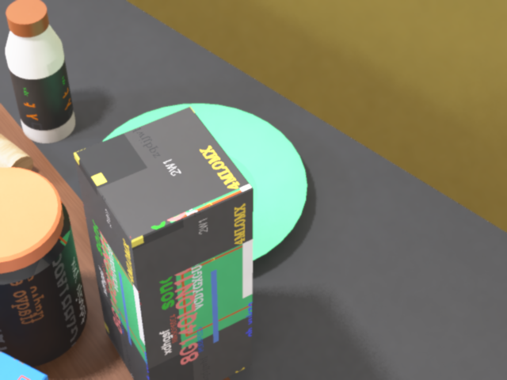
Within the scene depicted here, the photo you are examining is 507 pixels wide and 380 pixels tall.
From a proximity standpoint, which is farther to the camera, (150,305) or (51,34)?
(51,34)

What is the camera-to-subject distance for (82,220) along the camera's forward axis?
809 millimetres

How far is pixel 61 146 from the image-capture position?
85.9cm

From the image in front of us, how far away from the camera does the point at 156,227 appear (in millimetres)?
564

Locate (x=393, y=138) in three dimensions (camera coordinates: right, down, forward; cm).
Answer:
(15.2, -5.6, 114.4)

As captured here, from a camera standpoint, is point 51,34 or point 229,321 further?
point 51,34

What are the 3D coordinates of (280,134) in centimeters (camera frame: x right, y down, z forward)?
(2.2, -4.5, 84.5)

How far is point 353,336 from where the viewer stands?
0.743 metres

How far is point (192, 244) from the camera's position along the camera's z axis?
589 mm

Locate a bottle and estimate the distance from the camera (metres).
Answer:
[38,73], 0.802 metres

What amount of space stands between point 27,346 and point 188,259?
16.5cm

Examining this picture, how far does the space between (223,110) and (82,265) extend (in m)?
0.179

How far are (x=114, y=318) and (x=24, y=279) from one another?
74 mm

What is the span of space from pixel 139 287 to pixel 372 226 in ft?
0.881

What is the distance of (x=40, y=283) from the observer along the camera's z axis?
65.6 cm

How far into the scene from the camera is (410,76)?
41.95 inches

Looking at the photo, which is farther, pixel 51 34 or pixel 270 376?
pixel 51 34

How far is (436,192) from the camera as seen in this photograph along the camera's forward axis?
0.830 meters
